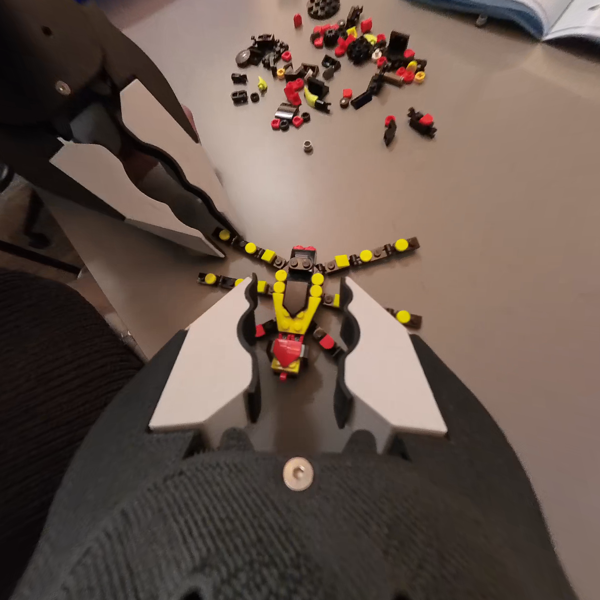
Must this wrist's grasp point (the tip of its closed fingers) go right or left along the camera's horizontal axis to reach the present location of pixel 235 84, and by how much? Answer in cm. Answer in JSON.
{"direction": "left", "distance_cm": 6.1}

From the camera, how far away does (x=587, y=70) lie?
0.190 m

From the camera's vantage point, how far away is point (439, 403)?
0.222 ft

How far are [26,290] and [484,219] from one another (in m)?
0.333

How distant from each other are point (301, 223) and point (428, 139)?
0.119m

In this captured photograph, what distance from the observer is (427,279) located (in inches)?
6.73

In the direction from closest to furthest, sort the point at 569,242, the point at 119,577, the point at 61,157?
the point at 119,577, the point at 61,157, the point at 569,242

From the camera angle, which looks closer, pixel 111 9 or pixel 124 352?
pixel 124 352

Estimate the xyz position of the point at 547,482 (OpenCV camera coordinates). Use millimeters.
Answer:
(133, 98, 136)

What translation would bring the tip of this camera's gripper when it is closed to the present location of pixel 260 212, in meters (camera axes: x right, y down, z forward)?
(-0.031, -0.055, 0.049)

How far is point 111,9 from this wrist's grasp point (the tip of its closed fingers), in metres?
0.415

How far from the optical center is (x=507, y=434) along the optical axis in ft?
0.470

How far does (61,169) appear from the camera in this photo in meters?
0.133

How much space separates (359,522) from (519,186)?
0.230m

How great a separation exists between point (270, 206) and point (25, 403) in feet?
0.650

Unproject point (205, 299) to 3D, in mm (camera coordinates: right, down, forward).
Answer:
(-71, 0, 190)

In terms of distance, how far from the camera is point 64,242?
3.622 feet

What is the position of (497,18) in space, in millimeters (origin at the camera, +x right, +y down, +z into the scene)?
(167, -239, 214)

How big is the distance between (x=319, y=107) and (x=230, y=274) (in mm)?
163

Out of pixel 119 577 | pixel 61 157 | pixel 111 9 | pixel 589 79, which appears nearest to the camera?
pixel 119 577

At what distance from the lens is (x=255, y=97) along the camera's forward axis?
0.742ft

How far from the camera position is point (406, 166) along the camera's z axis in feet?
0.635

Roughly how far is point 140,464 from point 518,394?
0.188 meters

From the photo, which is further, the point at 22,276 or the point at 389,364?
the point at 22,276

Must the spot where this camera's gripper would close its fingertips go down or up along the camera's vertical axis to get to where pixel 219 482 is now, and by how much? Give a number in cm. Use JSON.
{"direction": "down", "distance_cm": 5.0}

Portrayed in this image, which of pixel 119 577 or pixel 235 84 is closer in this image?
pixel 119 577

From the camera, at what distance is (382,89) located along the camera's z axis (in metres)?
0.213
